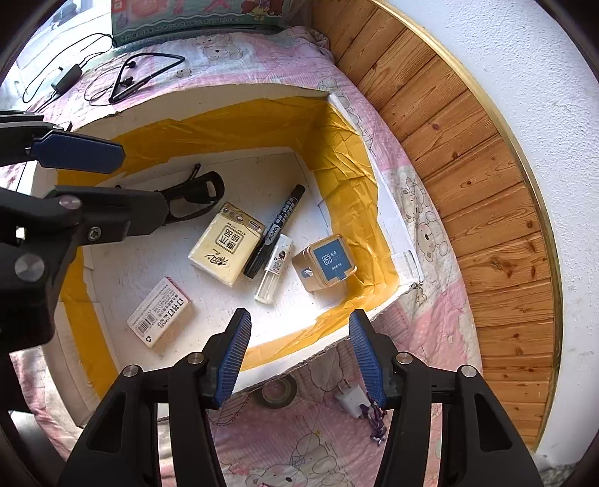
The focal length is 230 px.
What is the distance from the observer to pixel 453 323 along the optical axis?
0.363 m

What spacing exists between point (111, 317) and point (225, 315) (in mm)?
134

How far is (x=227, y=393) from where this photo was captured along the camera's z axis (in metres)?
0.074

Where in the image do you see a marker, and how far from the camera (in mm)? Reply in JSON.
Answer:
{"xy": [277, 232], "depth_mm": 260}

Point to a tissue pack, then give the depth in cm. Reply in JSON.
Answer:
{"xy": [225, 247], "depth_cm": 22.1}

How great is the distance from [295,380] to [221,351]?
18.6 centimetres

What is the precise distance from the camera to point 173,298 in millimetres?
201

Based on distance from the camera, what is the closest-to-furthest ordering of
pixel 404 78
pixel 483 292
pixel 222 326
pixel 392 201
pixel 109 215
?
pixel 109 215
pixel 392 201
pixel 222 326
pixel 404 78
pixel 483 292

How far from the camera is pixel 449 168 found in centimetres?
35.0

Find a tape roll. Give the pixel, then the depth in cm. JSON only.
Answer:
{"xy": [277, 393], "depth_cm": 22.5}

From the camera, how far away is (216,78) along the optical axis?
29.5cm

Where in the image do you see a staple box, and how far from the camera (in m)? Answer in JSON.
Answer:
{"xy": [161, 317], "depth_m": 0.191}

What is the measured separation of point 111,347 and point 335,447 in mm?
307

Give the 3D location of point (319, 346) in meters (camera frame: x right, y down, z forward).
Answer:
(0.013, 0.060, 0.140)

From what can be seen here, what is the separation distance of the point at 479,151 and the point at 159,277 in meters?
0.511

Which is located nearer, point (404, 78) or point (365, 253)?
point (365, 253)

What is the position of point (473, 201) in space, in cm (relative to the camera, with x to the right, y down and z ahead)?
(32.4, -9.8, 33.1)

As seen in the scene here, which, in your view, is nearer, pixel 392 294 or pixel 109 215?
pixel 109 215

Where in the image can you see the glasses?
[195,195]

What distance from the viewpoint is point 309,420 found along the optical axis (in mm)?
232

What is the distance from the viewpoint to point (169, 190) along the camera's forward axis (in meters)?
0.211

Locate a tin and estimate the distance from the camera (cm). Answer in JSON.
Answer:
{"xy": [324, 266], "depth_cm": 23.1}

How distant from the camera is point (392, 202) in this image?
0.193 m
